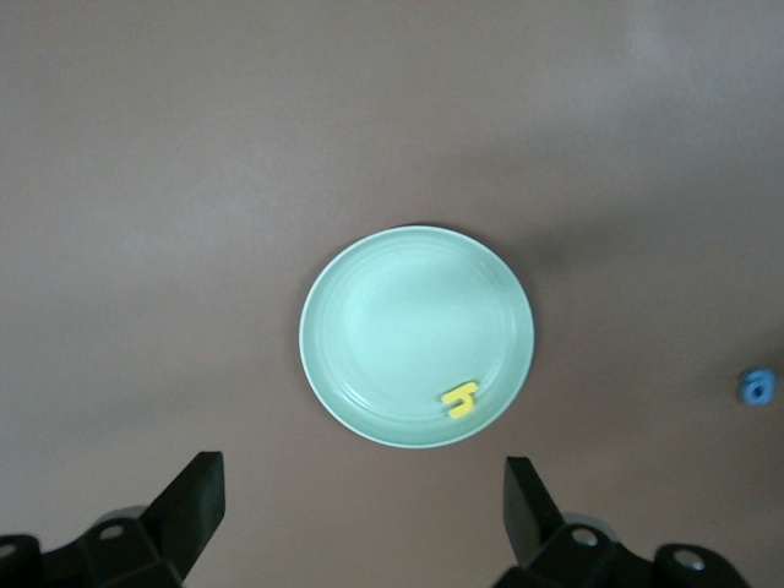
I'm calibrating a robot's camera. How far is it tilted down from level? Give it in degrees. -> 77°
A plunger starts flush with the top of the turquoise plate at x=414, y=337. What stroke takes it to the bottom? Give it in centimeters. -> 2.2 cm
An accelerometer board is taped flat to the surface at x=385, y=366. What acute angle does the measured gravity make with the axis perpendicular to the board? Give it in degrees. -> 1°
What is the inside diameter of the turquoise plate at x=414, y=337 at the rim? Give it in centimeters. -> 19.0 cm
